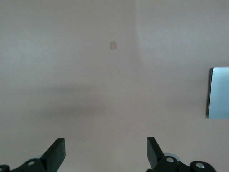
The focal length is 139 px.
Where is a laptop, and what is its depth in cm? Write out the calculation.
Pixel: (219, 92)
Edges: (217, 67), (217, 118)
Size in the image = 118 − 67 = 51 px
Physical size ≈ 21.3 cm
Depth = focal length × physical size ÷ size in the image = 139 × 21.3 ÷ 51 = 58.1 cm
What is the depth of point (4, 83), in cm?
56.9
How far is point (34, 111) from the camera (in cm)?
58.8
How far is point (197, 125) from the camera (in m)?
0.583
